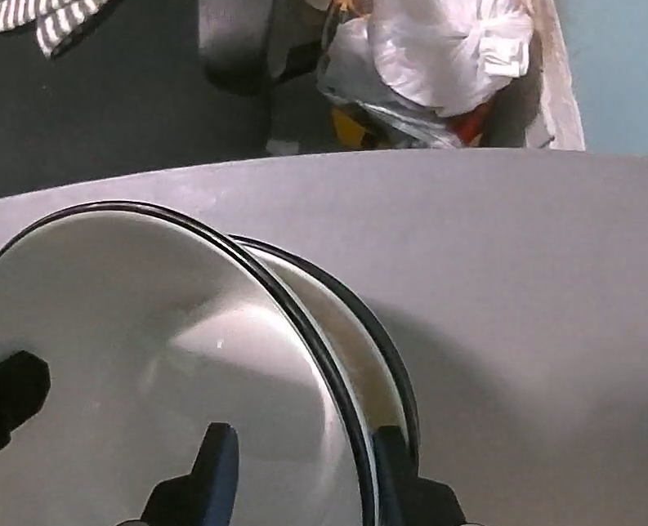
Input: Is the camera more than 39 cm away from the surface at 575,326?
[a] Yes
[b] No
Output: b
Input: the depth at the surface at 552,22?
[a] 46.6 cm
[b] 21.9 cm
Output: a
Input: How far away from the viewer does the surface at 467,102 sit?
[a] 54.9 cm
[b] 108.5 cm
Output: a
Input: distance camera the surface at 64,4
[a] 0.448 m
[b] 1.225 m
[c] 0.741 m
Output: a
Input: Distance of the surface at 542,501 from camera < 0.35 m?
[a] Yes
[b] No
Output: a
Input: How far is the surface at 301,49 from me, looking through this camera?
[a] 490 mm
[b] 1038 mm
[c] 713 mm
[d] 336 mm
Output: c
